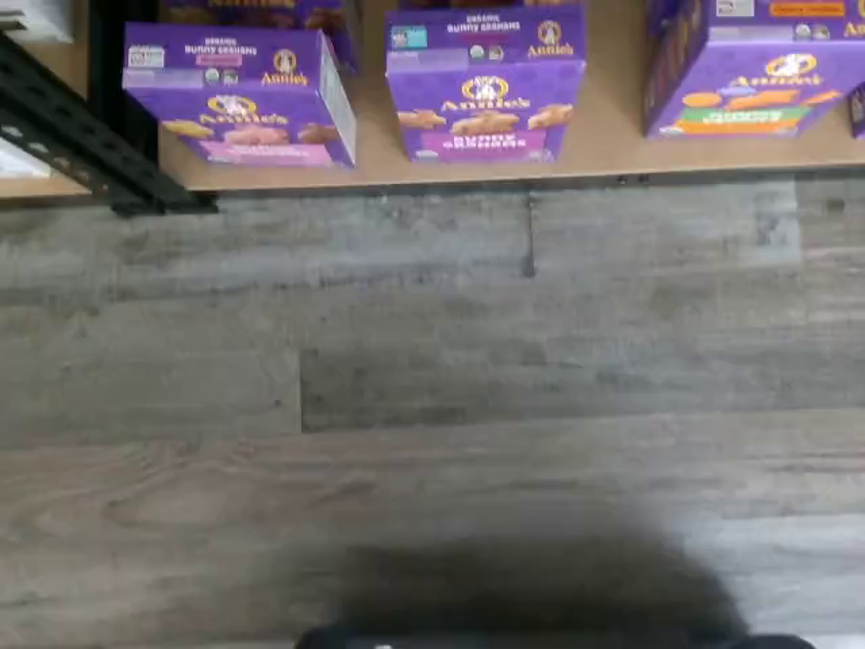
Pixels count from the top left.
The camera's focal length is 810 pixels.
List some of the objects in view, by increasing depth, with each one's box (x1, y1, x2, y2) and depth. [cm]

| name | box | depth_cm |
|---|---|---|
| purple snack box | [123, 23, 357, 168] | 58.1 |
| purple snack box | [387, 5, 587, 162] | 58.9 |
| purple snack box | [643, 0, 865, 138] | 59.9 |

